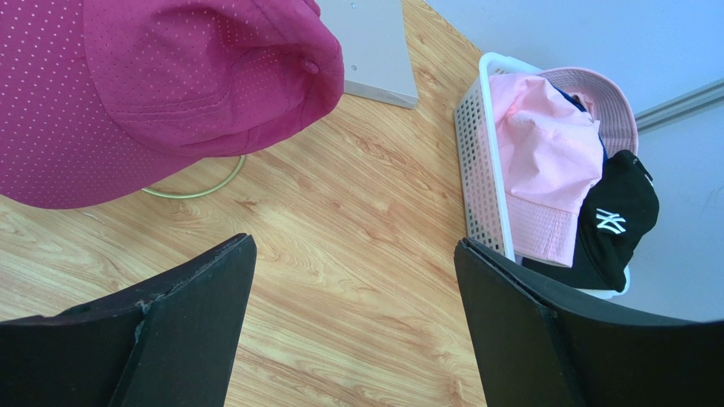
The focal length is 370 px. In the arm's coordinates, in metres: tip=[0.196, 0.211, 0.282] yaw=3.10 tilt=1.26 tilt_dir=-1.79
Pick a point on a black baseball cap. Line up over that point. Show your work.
Black baseball cap: pixel (616, 220)
Spot straight below the gripper: (234, 294)
Offset right in the picture ≈ 0.401 m
Offset up in the picture ≈ 0.086 m
Picture right, in the arm's axes = (cos(yaw), sin(yaw)) = (cos(3.10), sin(3.10)) = (-0.999, 0.042)
Picture up, in the arm's axes = (-sin(yaw), cos(yaw)) = (-0.042, -0.999)
Move = offset right * picture right + offset up * picture up = 0.401 * (-0.999, 0.042) + 0.086 * (-0.042, -0.999) = (-0.404, -0.069) m
New position = tip + move = (0.196, 0.211) + (-0.404, -0.069) = (-0.208, 0.142) m
Length of the move = sqrt((-0.404)^2 + (-0.069)^2) = 0.410 m
Already lined up (within 0.02 m)? 0.410 >= 0.02, so no
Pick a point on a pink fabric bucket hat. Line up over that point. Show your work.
Pink fabric bucket hat: pixel (544, 161)
Spot straight below the gripper: (234, 294)
Offset right in the picture ≈ 0.317 m
Offset up in the picture ≈ 0.155 m
Picture right, in the arm's axes = (cos(yaw), sin(yaw)) = (cos(3.10), sin(3.10)) = (-0.999, 0.042)
Picture up, in the arm's axes = (-sin(yaw), cos(yaw)) = (-0.042, -0.999)
Move = offset right * picture right + offset up * picture up = 0.317 * (-0.999, 0.042) + 0.155 * (-0.042, -0.999) = (-0.323, -0.142) m
New position = tip + move = (0.196, 0.211) + (-0.323, -0.142) = (-0.127, 0.069) m
Length of the move = sqrt((-0.323)^2 + (-0.142)^2) = 0.353 m
Already lined up (within 0.02 m)? 0.353 >= 0.02, so no
